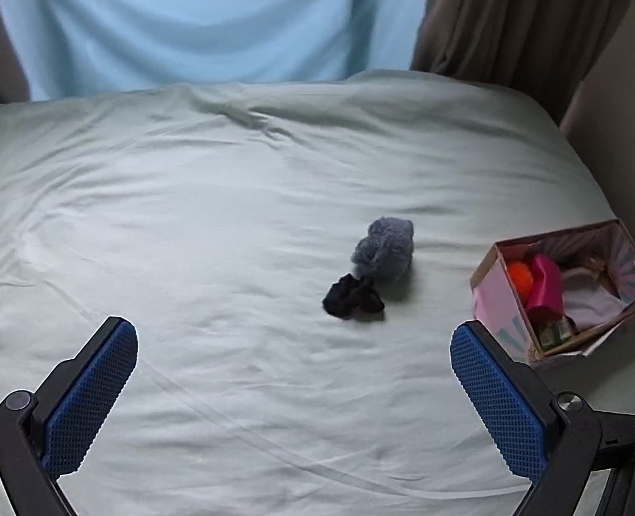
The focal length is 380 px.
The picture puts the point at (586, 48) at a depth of twenty-nine inches.
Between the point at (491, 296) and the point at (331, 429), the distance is eleven inches.
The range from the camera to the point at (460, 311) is twenty-one inches.
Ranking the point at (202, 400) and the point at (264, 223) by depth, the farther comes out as the point at (264, 223).
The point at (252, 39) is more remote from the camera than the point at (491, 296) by seventeen inches.
